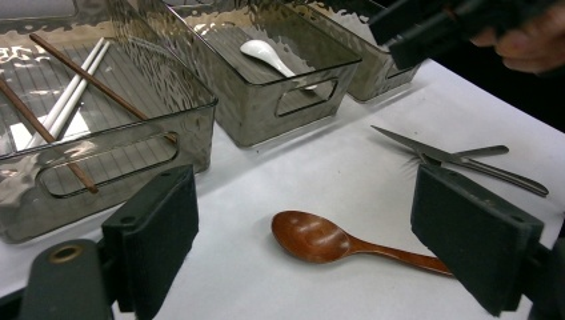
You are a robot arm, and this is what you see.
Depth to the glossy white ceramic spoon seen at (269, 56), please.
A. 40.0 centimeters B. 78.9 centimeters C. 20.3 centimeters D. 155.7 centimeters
A
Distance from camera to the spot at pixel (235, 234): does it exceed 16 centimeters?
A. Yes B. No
A
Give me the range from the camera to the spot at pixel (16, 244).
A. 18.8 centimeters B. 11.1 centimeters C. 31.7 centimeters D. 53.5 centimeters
A
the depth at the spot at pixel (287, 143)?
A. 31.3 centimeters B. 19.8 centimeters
A
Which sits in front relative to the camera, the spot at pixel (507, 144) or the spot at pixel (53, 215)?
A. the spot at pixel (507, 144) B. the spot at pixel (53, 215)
B
